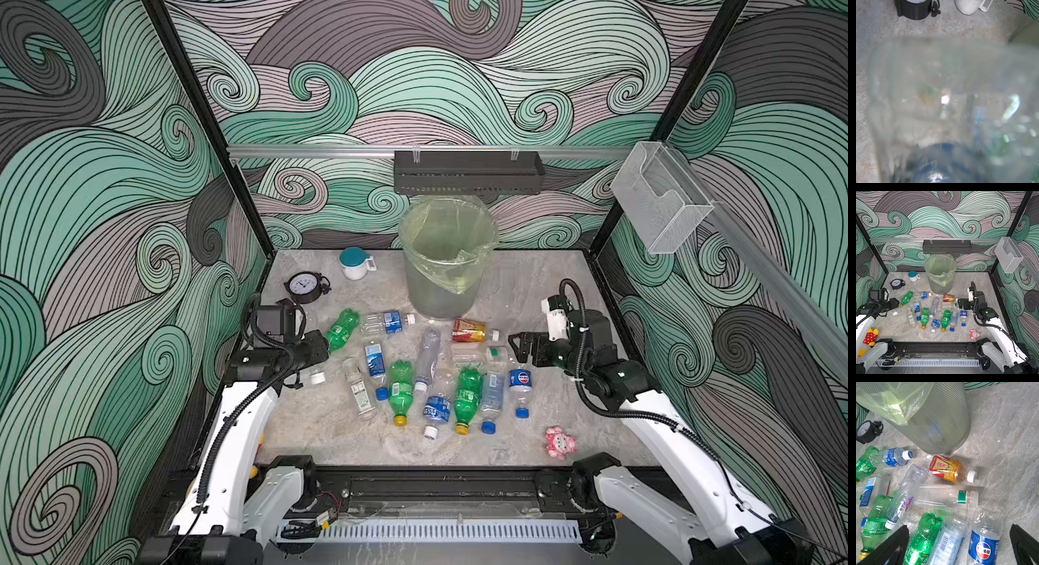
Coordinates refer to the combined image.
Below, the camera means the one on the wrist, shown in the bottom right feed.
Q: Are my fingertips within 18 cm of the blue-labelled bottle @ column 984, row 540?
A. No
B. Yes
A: B.
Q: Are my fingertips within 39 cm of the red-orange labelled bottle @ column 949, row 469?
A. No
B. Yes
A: B.
